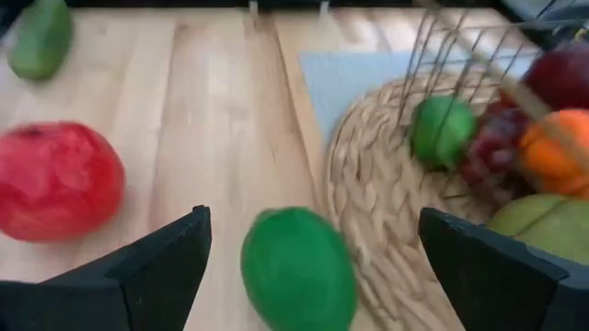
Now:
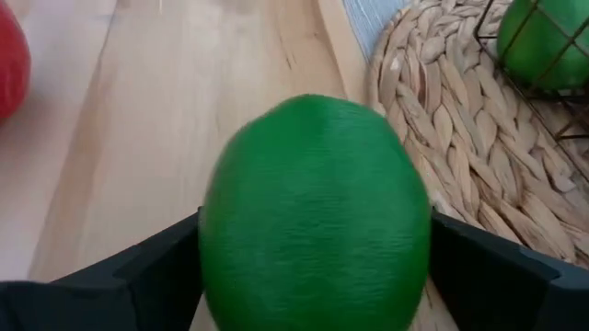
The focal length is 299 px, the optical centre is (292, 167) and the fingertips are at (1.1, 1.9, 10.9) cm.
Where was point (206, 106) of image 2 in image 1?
[224, 189]
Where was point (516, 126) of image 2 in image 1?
[419, 190]
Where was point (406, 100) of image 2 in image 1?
[348, 179]
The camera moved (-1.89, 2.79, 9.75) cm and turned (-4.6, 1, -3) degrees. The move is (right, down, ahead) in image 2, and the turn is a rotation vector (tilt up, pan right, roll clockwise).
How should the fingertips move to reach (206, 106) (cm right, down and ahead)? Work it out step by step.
In image 1: (224, 189)
Lens distortion: small
Without the rotation = (224, 189) rotated by (4.6, -1, 3) degrees = (218, 161)
Parallax in y = 161 - 106 = 55 px
Pixels from centre = 161 - 167 = -6 px
Depth = (focal length * move down - pixels from centre * move ahead) / parallax = (299 * 2.79 - (-6) * 9.75) / 55 = (834.21 - (-58.5)) / 55 = 892.71 / 55 = 16.2 cm
Right of the camera = (x - centre x) * depth / focal length = (206 - 292) * 16.2 / 299 = -4.7 cm
Down from the camera = (y - centre y) * depth / focal length = (106 - 167) * 16.2 / 299 = -3.3 cm
Offset = (right, down, depth) - fingertips = (-4.7, -3.3, 16.2) - (1.1, 1.9, 10.9) = (-5.8, -5.2, 5.3) cm
If I closed now, would that point be between the fingertips? no
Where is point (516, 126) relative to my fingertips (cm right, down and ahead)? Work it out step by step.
In image 1: (419, 190)
Lens distortion: small
Without the rotation = (419, 190) rotated by (4.6, -1, 3) degrees = (412, 172)
Parallax in x = 412 - 516 = -104 px
Pixels from centre = 412 - 292 = 120 px
Depth = (focal length * move right - pixels from centre * move ahead) / parallax = (299 * (-1.89) - 120 * 9.75) / (-104) = (-565.11 - 1170) / (-104) = -1735.11 / (-104) = 16.7 cm
Right of the camera: about 12.7 cm
Down from the camera: about -2.3 cm
Offset = (right, down, depth) - fingertips = (12.7, -2.3, 16.7) - (1.1, 1.9, 10.9) = (11.6, -4.2, 5.8) cm
If I closed now, would that point be between the fingertips? no
